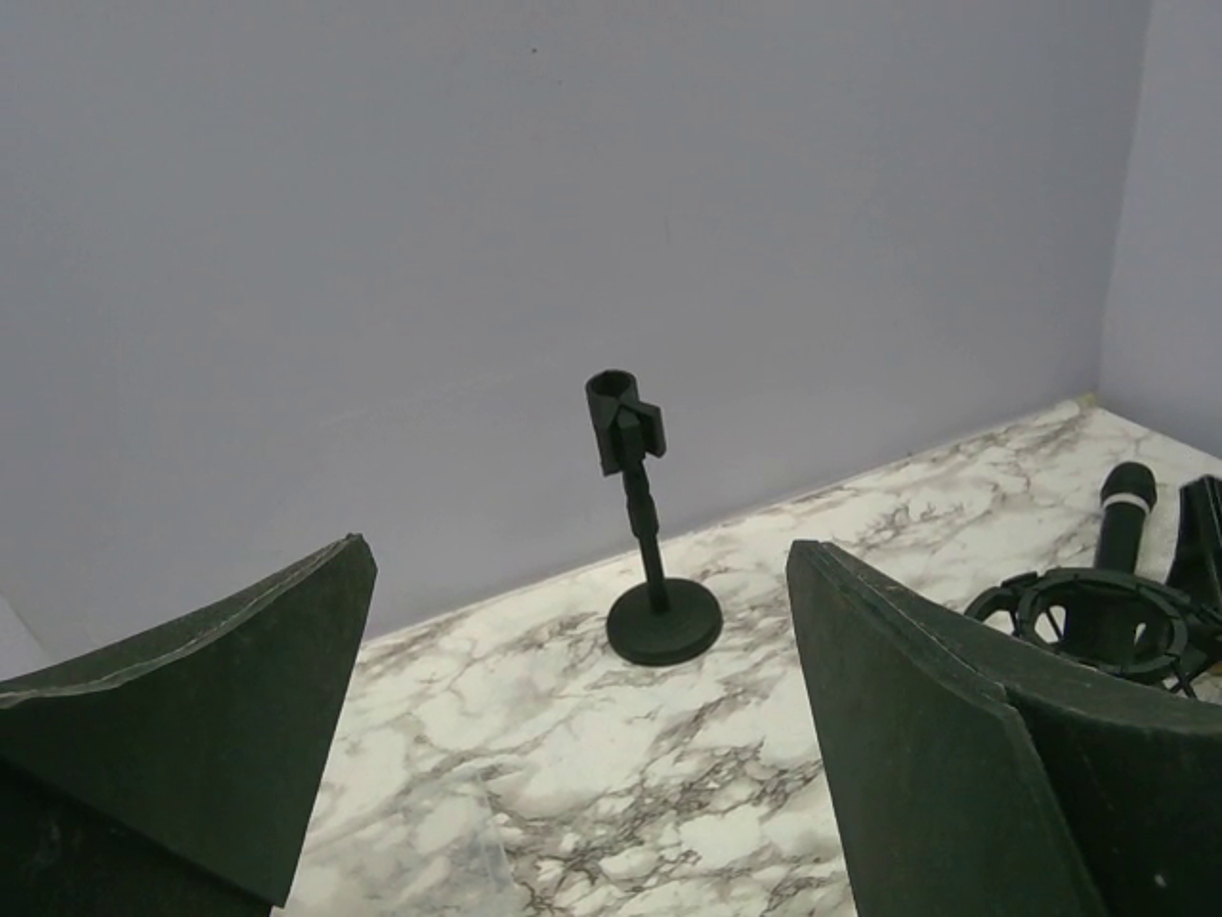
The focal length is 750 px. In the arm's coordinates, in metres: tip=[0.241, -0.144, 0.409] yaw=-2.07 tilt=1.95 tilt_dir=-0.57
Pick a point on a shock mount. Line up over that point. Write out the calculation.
Shock mount: at (1098, 616)
Going straight down, the gripper lands: below the image
Offset right in the image ~ 0.174 m
Offset up in the image ~ 0.103 m
Image right, in the arm's axes = (cos(yaw), sin(yaw)) = (cos(-2.07), sin(-2.07)) = (-0.479, -0.878)
Image up, in the arm's axes = (-sin(yaw), cos(yaw)) = (0.878, -0.479)
Move = offset right * image right + offset up * image up = 0.174 * (-0.479, -0.878) + 0.103 * (0.878, -0.479) = (0.007, -0.202) m
Goal = tip + move = (0.241, -0.144) + (0.007, -0.202) = (0.248, -0.346) m
Length of the move = sqrt(0.007**2 + (-0.202)**2) = 0.202 m
Lined up to begin with (within 0.02 m)? 0.202 >= 0.02, so no
